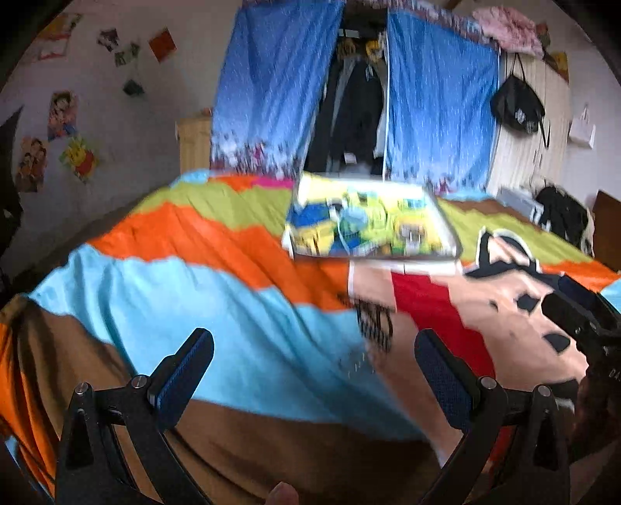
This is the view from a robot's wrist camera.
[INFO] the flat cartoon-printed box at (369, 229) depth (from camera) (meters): 0.49
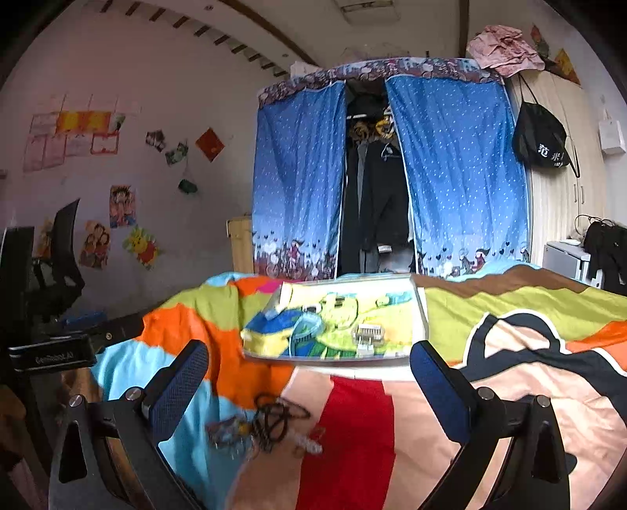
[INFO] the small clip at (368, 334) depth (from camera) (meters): 0.43
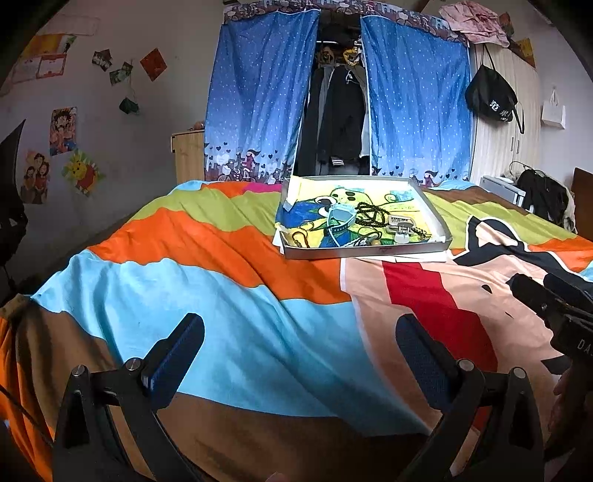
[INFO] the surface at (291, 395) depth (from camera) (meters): 0.18
